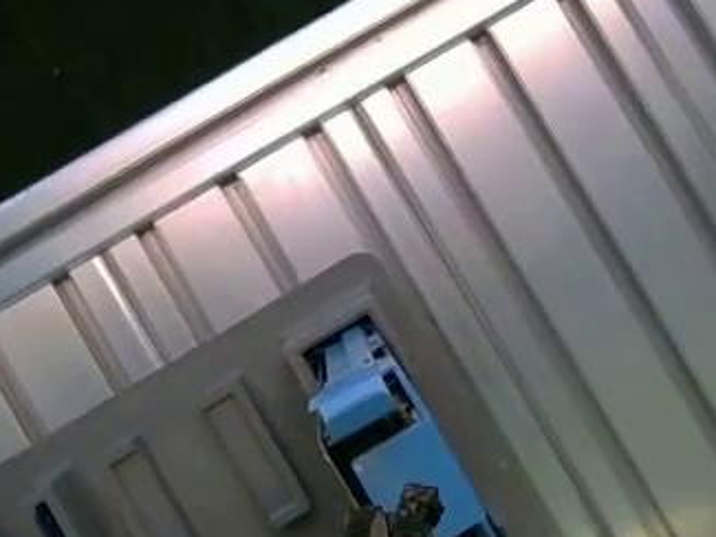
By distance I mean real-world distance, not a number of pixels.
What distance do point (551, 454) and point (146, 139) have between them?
20.9cm

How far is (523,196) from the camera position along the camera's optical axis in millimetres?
360

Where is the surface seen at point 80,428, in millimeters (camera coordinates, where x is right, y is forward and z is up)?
(-110, 351, -63)

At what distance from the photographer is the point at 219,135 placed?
1.165 feet

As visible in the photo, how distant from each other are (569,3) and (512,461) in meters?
0.191

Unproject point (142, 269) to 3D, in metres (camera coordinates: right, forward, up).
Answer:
(-0.088, 0.355, 0.000)

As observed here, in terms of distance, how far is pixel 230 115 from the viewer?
0.354 meters

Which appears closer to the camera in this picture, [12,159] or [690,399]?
[690,399]

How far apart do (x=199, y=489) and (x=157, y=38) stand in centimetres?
89.5

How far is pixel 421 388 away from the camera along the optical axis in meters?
0.354

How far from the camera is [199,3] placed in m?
1.130

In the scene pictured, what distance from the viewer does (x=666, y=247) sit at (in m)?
0.363

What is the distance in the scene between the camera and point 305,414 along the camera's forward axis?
0.352m

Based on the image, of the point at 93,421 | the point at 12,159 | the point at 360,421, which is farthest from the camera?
the point at 12,159

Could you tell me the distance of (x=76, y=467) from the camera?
34.9 centimetres

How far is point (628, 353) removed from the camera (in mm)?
365

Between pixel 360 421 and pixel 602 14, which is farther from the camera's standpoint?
pixel 602 14

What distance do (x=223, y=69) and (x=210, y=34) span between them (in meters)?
0.051

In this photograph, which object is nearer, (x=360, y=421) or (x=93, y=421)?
(x=360, y=421)

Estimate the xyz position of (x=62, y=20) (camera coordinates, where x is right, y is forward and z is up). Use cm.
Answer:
(-39.4, 112.5, 33.0)

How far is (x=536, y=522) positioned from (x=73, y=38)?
973 mm

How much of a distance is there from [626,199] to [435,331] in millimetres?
96

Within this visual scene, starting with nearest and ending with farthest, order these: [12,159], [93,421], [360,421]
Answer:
1. [360,421]
2. [93,421]
3. [12,159]
